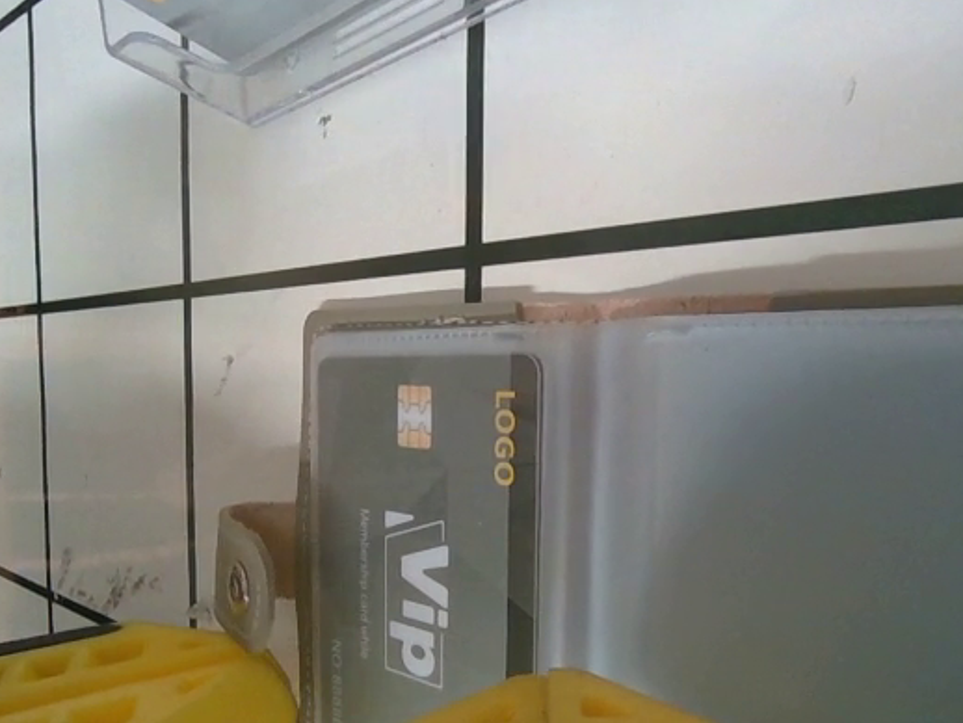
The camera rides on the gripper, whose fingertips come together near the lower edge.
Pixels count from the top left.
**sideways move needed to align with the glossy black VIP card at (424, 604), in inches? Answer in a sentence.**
Measured left/right from the fingertips, the glossy black VIP card at (424, 604) sits 0.8 in to the left.

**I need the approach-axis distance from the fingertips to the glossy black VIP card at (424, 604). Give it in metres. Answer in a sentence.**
The axial distance from the jaws to the glossy black VIP card at (424, 604) is 0.034 m.

